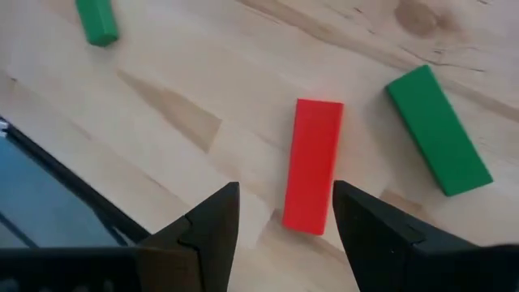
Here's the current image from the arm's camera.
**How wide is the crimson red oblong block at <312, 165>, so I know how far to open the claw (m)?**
The crimson red oblong block at <312, 165>: about 0.030 meters.

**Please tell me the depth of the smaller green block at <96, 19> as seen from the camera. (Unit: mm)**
The smaller green block at <96, 19> sits about 225 millimeters away.

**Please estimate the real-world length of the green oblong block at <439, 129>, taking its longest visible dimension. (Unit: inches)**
I'd say 3.0 inches.

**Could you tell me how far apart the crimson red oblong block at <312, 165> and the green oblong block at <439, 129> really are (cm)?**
I get 7.7 centimeters.

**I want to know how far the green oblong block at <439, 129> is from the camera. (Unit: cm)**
It's roughly 15.0 centimeters from the lens.

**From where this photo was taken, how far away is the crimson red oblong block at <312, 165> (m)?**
That's 0.177 meters.

